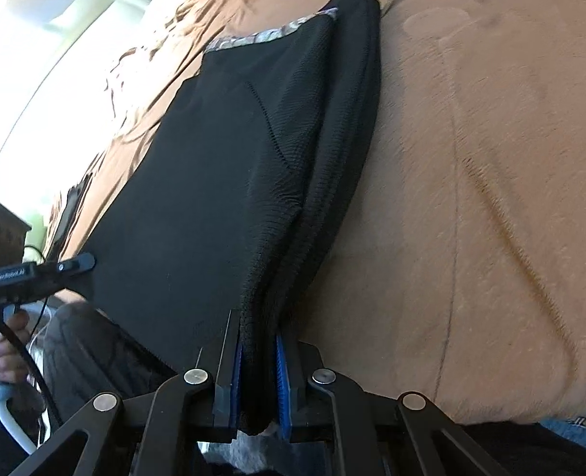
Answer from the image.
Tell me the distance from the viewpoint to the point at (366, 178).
17.1 cm.
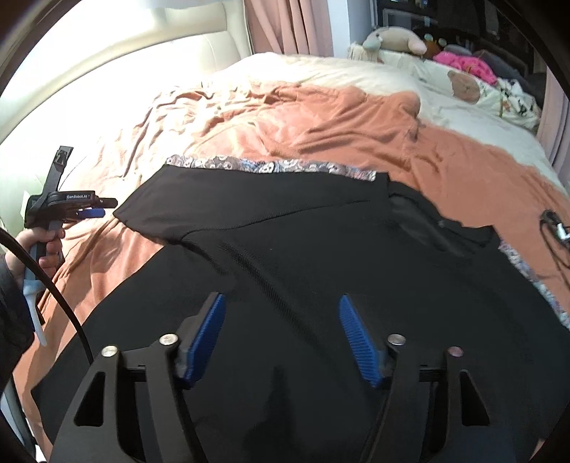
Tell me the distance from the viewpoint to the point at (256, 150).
44.8 cm.
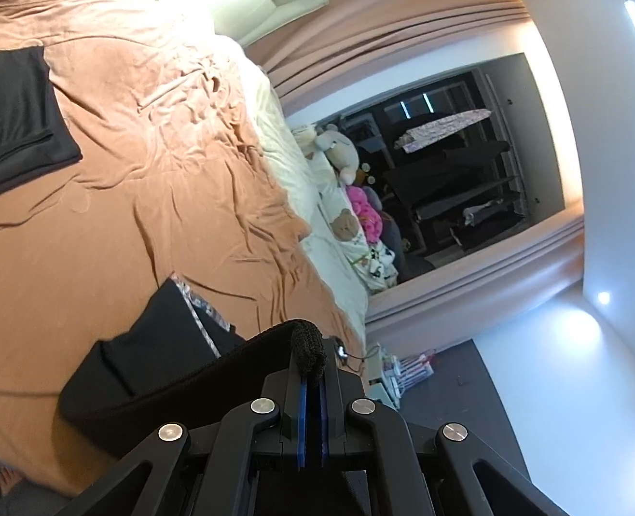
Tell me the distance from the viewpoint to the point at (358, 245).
191.5 cm.
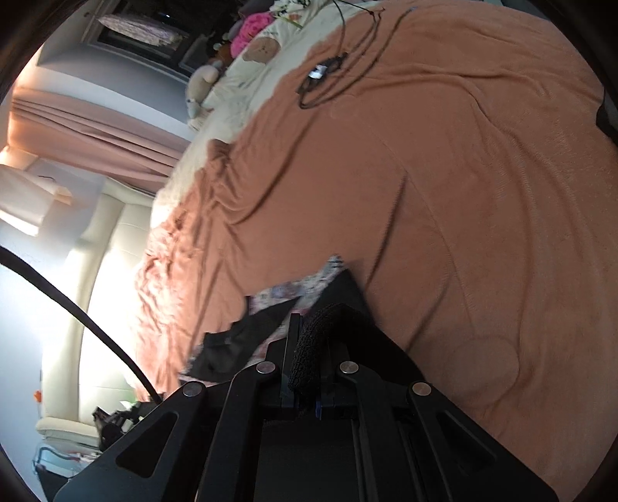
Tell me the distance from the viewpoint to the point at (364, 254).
22.2 cm.
